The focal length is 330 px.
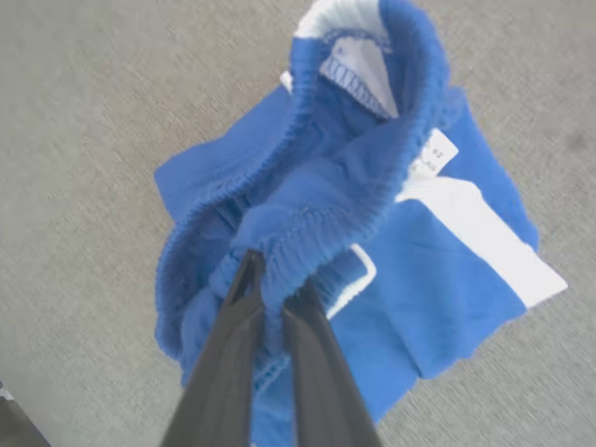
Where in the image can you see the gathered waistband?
[312, 213]

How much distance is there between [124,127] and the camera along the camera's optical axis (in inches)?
7.33

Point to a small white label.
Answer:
(432,153)

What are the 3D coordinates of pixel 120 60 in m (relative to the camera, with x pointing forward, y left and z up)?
(0.187, 0.107, 0.099)

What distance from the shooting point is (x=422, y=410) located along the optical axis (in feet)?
0.592

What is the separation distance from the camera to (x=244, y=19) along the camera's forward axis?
0.187 metres

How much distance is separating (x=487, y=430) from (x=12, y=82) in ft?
1.141

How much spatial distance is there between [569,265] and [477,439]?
0.102 m

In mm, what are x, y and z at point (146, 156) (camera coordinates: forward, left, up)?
(186, 89, 40)

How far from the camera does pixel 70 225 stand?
7.46 inches

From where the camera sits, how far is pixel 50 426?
0.207 m

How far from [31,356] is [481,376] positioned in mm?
278

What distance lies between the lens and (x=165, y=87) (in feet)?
0.610

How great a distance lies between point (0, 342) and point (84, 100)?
0.182 m

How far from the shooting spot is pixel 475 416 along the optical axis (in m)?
0.180

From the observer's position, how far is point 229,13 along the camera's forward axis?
0.616ft
